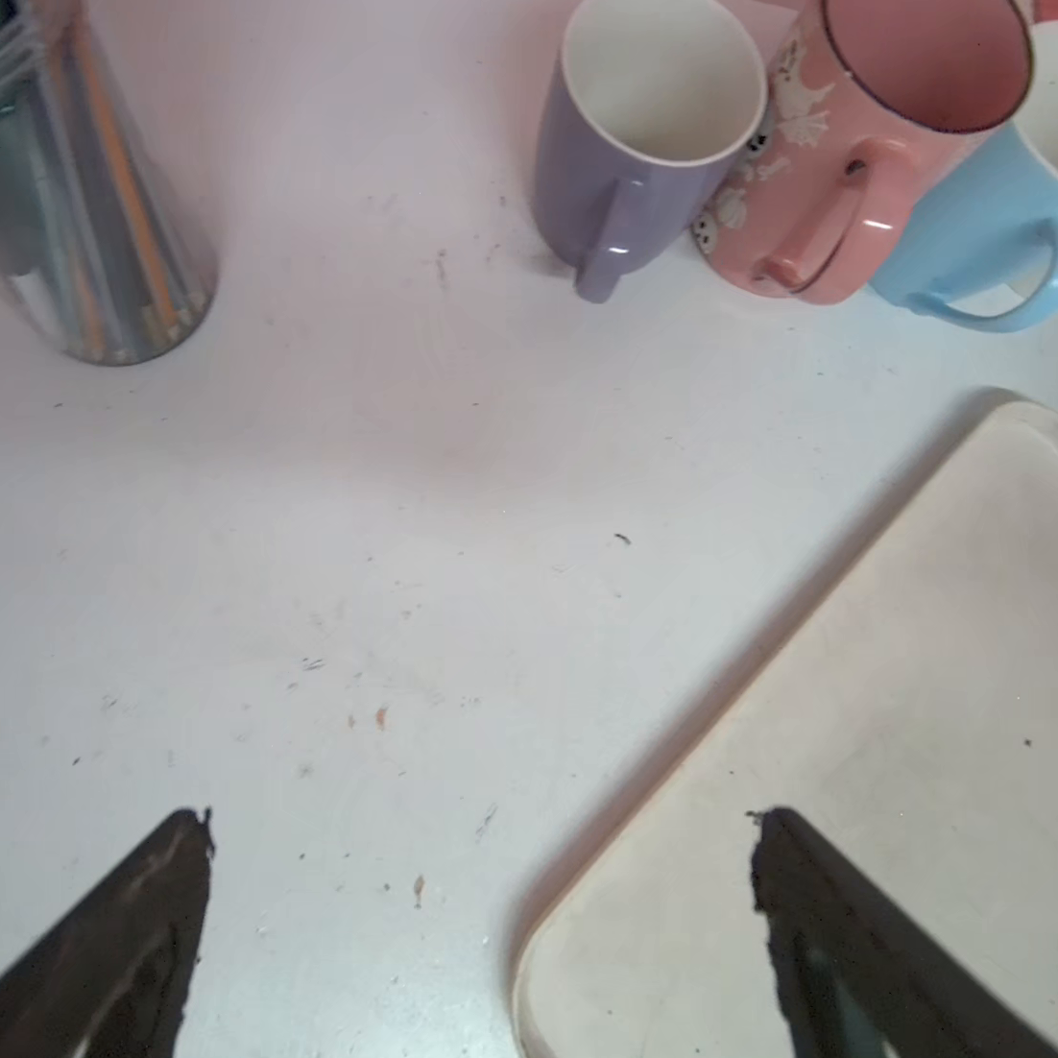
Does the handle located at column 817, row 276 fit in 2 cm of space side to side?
Nope
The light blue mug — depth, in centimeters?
About 26.1 cm
